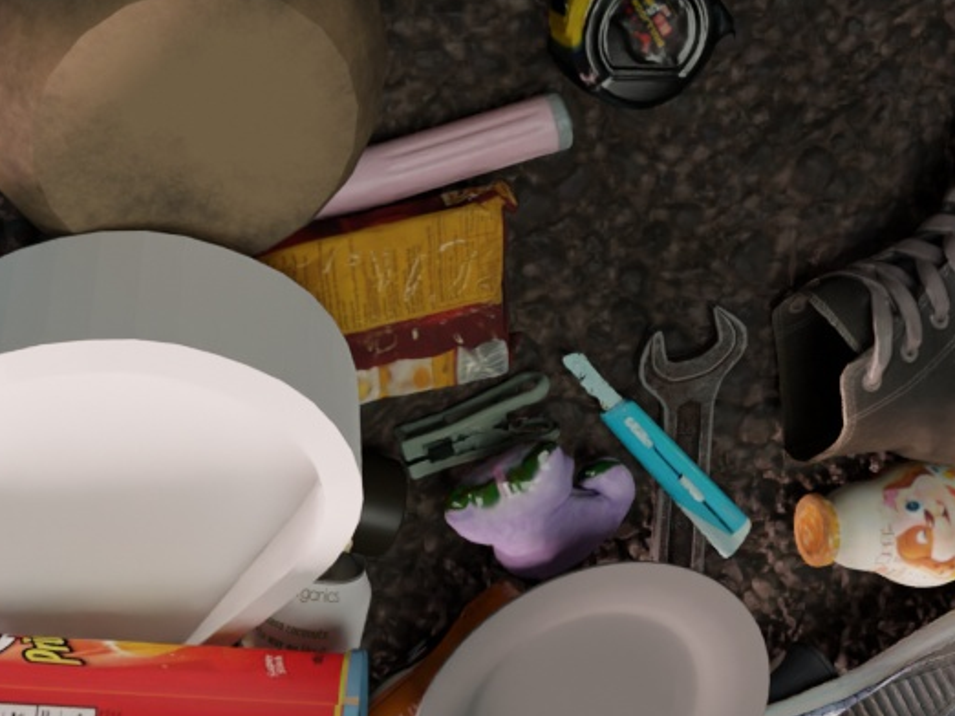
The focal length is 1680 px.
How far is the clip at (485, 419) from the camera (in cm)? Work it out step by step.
Opposite edges: (397, 445), (551, 387)
True span parallel to the image plane ~ 7.5 cm
Apparent span = sqrt((551 - 397)**2 + (445 - 387)**2) = 165 px
Depth = focal length * true span / apparent span = 1680 * 7.5 / 165 = 76.4 cm
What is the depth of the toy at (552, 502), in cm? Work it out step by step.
Opposite edges: (480, 463), (599, 548)
True span parallel to the image plane ~ 6.7 cm
Apparent span = sqrt((599 - 480)**2 + (548 - 463)**2) = 146 px
Depth = focal length * true span / apparent span = 1680 * 6.7 / 146 = 77.1 cm
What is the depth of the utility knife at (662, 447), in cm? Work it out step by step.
Opposite edges: (570, 353), (741, 544)
True span parallel to the image plane ~ 12.1 cm
Apparent span = sqrt((741 - 570)**2 + (544 - 353)**2) = 256 px
Depth = focal length * true span / apparent span = 1680 * 12.1 / 256 = 79.4 cm
